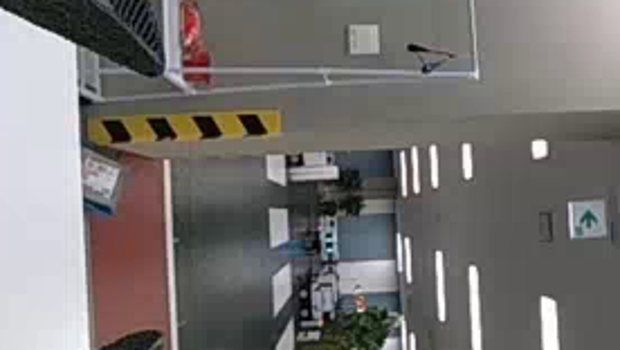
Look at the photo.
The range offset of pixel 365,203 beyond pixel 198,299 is 6.65 meters.
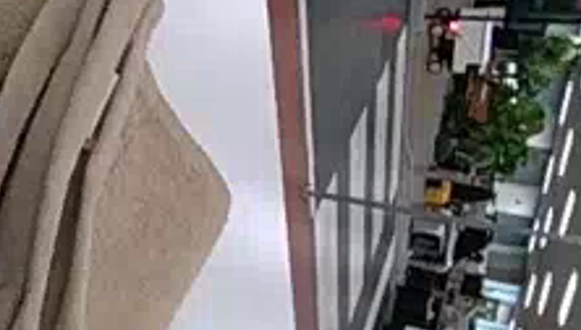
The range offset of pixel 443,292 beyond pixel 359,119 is 3.77 meters.
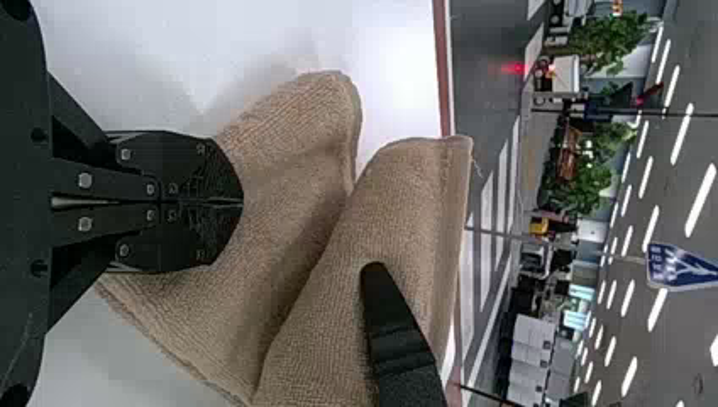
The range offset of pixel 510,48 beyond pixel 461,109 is 1.02 meters.
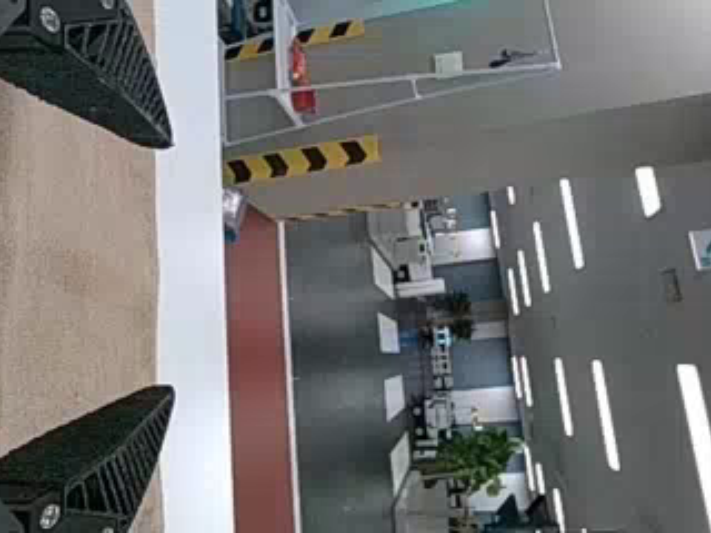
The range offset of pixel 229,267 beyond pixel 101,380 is 2.16 meters.
